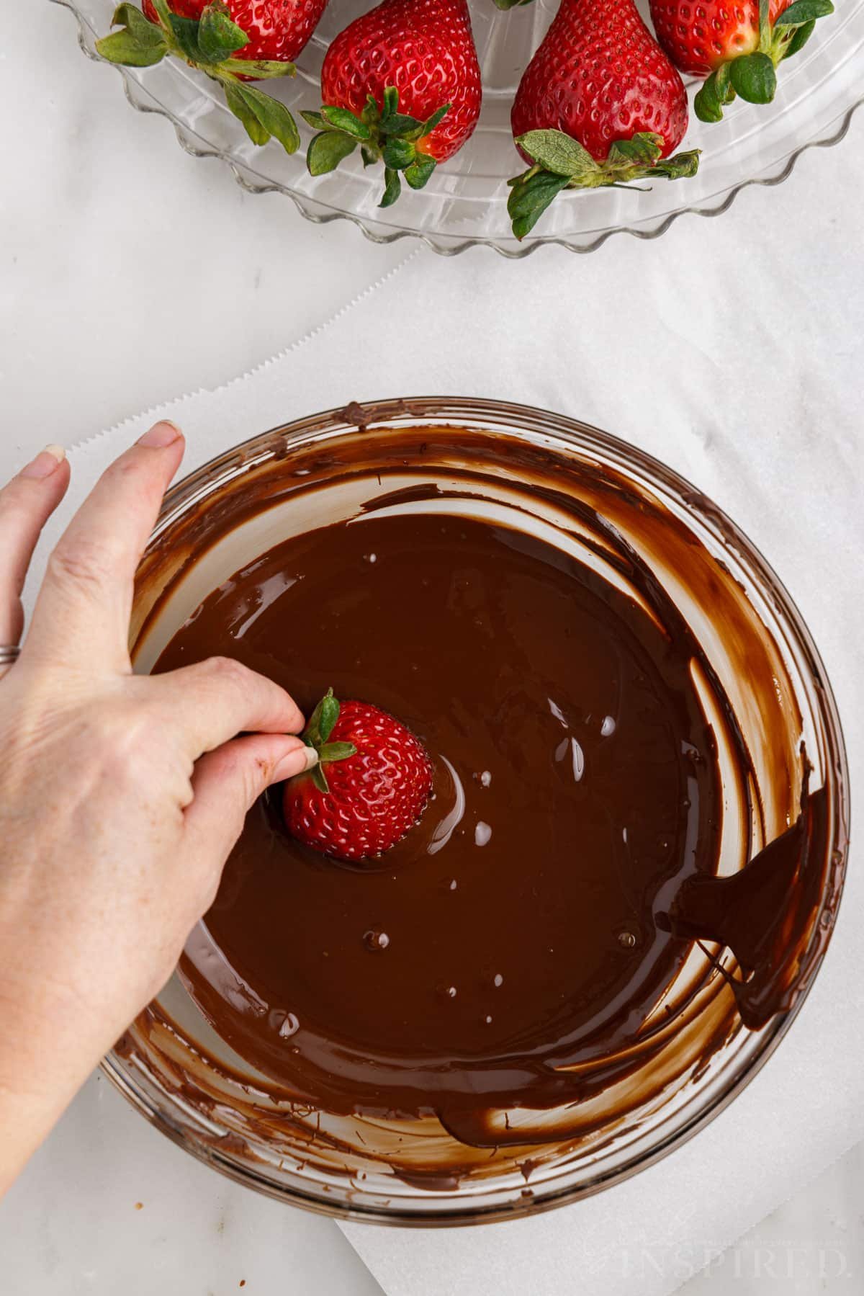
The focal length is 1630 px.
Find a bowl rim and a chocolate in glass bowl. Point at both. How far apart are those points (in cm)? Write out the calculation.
Bowl rim: at (828, 717), depth: about 44.4 cm
Chocolate in glass bowl: at (536, 817), depth: about 45.8 cm
Offset in the image plane: about 8.3 cm
Depth offset = 45.8 - 44.4 = 1.4 cm
Straight-line distance = sqrt(offset in the image plane^2 + depth offset^2) = sqrt(8.3^2 + 1.4^2) = 8.4 cm
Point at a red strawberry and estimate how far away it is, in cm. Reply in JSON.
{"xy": [358, 781], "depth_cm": 43.0}
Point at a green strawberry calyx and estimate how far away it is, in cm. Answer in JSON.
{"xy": [585, 170], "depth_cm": 42.0}
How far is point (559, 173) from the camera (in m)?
0.419
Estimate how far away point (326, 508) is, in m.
0.471
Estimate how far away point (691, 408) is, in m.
0.473
